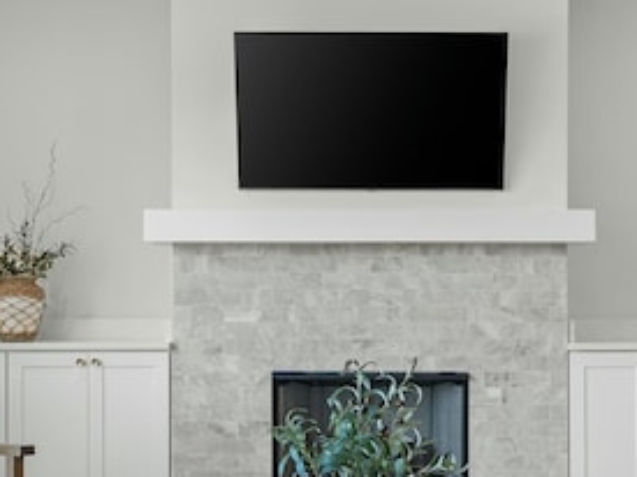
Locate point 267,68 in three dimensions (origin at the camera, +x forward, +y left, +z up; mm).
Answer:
(4919, 231, 785)

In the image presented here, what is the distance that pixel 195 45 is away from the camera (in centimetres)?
502

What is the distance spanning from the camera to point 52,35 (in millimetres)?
5583

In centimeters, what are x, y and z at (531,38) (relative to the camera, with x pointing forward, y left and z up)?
(494, -101, 94)

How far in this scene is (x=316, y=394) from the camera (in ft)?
16.2

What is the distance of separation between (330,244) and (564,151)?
119 centimetres

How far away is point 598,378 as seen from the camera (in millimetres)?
4775

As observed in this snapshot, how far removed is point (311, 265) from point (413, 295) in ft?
1.63

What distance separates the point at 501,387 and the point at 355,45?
173 centimetres

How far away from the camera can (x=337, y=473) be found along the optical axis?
2.28 metres

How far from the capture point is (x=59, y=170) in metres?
5.51

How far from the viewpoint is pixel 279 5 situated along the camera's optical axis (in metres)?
5.01

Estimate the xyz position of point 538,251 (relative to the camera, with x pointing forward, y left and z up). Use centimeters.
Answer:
(485, -103, -6)

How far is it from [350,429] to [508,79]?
3.04m

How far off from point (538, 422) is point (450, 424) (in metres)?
0.41

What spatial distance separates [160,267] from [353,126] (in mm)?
1294

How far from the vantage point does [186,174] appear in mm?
4994

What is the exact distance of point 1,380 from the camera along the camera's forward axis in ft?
16.0
